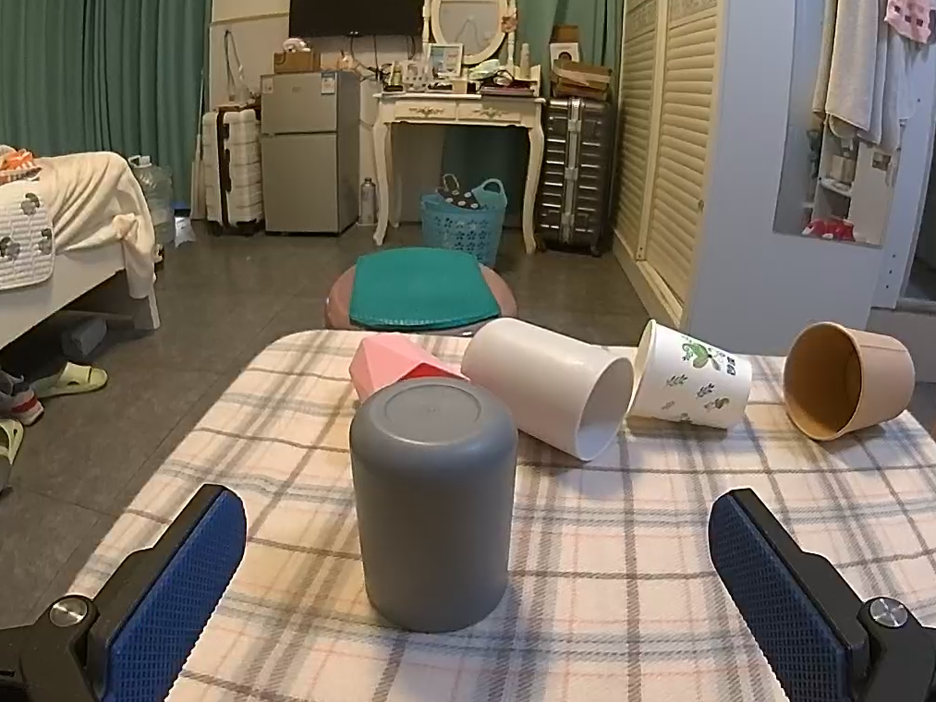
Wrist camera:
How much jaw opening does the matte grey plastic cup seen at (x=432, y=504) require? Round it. 7 centimeters
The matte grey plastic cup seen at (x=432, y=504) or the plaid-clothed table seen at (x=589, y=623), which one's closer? the matte grey plastic cup
